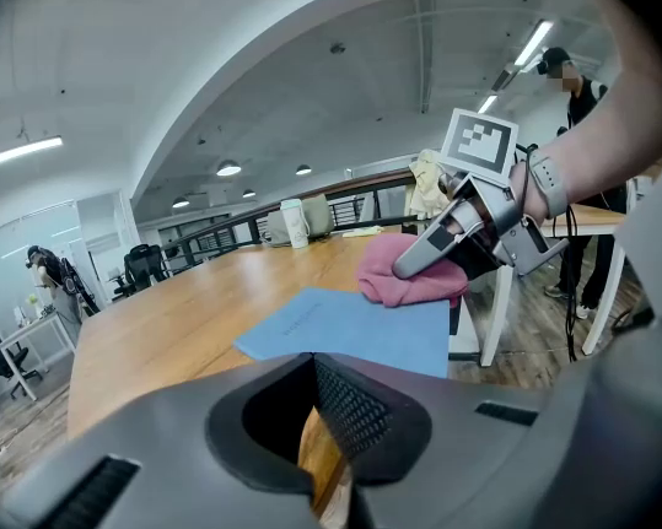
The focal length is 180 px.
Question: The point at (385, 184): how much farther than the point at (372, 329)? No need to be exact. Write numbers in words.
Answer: Sixty-three centimetres.

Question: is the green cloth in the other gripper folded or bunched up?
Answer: It's pink, not green, and bunched up

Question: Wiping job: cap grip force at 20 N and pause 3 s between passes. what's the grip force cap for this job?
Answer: The grip force is capped at 20 N.

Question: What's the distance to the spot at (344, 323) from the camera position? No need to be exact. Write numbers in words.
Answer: Twenty centimetres.

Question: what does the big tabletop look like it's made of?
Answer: Wood, or a wood-look finish

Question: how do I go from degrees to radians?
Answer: Multiply the degrees by pi and divide by 180.

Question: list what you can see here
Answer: A wooden table with a pink cloth, a flat blue sheet and a white cup, plus two grippers, an arm, office chairs, other tables and people in the background.

